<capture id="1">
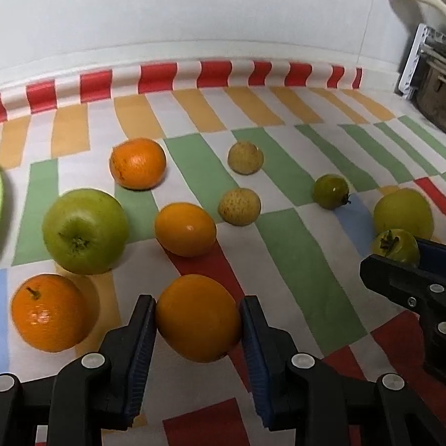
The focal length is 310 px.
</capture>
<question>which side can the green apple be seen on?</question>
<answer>left</answer>
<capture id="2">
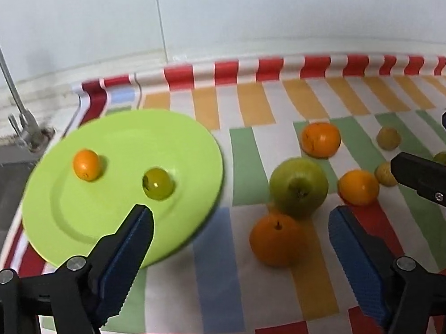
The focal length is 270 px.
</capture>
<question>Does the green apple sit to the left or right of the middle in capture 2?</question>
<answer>right</answer>
